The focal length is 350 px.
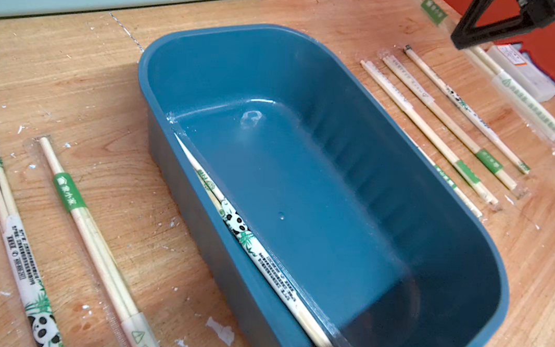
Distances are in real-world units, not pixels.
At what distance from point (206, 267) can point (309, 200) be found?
9.9 centimetres

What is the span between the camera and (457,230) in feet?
0.81

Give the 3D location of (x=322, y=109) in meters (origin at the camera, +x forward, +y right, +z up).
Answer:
(0.306, 0.035, 0.048)

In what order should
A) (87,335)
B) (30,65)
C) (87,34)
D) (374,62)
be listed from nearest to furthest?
(87,335), (30,65), (87,34), (374,62)

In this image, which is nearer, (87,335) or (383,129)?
(87,335)

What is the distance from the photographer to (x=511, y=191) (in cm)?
40.2

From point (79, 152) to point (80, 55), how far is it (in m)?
0.10

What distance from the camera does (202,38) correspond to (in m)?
0.25

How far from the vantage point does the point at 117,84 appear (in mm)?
278

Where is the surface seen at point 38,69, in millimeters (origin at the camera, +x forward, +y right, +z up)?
(257, -186, 76)

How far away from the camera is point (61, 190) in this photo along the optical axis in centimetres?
20.1

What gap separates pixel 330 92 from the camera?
29.8 centimetres

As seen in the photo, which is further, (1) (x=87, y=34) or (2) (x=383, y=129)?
(1) (x=87, y=34)

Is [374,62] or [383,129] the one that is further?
[374,62]

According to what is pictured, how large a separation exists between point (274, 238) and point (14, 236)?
0.16 m

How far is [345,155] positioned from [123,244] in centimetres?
18.5

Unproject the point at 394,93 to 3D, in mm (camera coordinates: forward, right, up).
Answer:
(417, 125, 81)

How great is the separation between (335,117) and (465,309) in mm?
157

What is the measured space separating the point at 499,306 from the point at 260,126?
0.658 ft

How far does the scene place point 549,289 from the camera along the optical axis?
1.094 ft

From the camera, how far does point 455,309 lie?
0.767 feet

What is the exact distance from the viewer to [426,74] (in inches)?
18.87

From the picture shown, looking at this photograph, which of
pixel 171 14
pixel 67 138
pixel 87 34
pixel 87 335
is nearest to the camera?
pixel 87 335
